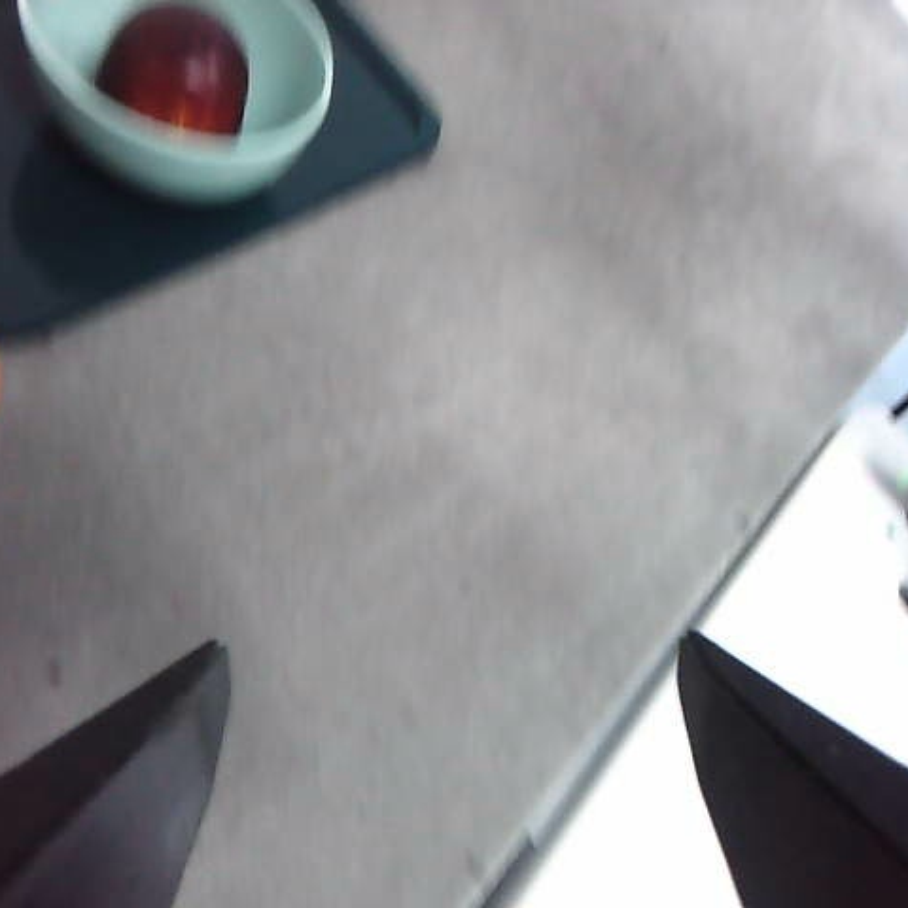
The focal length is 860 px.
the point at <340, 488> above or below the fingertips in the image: Above
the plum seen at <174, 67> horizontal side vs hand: Left
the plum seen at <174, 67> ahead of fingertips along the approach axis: 0.273 m
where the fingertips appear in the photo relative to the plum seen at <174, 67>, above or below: Below
